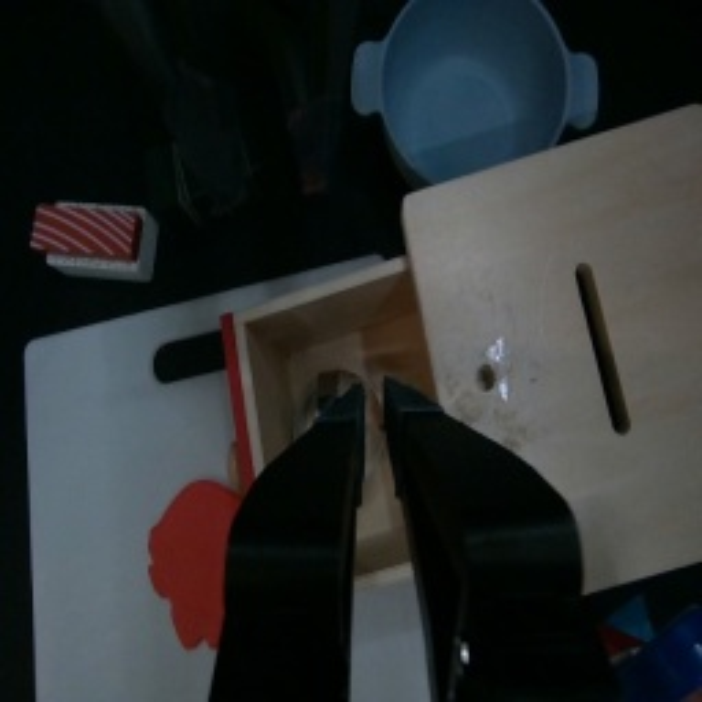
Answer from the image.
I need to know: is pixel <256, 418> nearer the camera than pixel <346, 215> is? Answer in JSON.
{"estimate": true}
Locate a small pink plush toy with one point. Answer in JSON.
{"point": null}
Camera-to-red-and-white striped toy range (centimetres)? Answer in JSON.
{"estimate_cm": 29.3}
